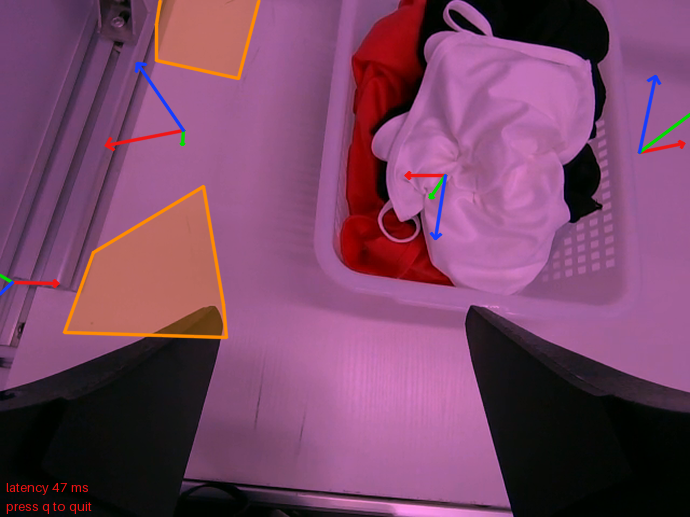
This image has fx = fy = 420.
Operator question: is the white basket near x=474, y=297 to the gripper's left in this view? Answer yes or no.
no
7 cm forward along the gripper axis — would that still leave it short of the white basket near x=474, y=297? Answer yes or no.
yes
